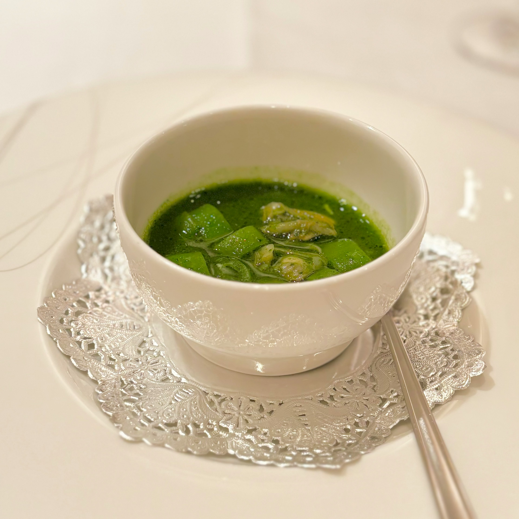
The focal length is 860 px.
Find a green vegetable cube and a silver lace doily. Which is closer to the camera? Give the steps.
Green vegetable cube: pixel (241, 242), depth: about 28.7 cm
Silver lace doily: pixel (246, 417), depth: about 25.4 cm
Compare the depths: 25.4 < 28.7
Answer: silver lace doily
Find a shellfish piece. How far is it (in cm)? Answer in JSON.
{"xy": [299, 230], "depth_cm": 30.1}
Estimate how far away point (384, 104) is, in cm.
38.0
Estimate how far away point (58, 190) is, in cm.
33.1
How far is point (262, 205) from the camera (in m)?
0.321
